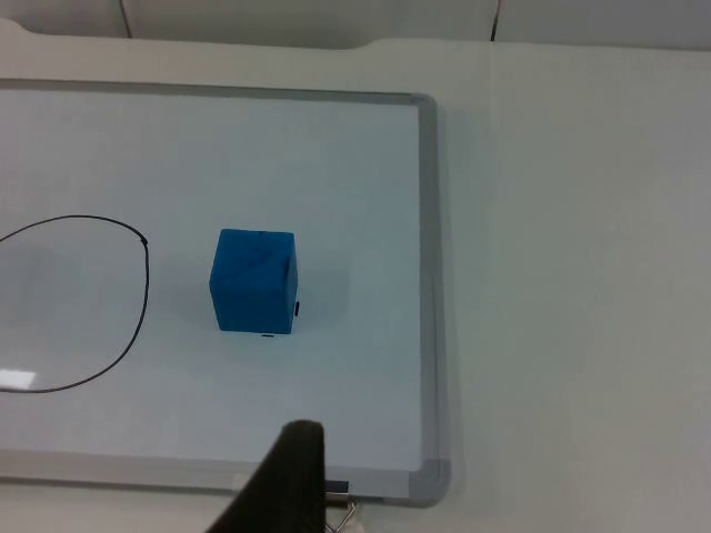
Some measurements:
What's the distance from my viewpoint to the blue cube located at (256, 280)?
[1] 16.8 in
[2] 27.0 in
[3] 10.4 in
1
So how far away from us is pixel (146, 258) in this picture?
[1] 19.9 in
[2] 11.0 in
1
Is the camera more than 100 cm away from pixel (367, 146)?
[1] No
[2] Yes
1
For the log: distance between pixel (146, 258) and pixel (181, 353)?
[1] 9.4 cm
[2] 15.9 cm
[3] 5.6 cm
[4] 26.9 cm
1
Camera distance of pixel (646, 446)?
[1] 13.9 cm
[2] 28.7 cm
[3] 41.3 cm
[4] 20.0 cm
3
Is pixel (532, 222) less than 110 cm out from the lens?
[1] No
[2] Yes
2
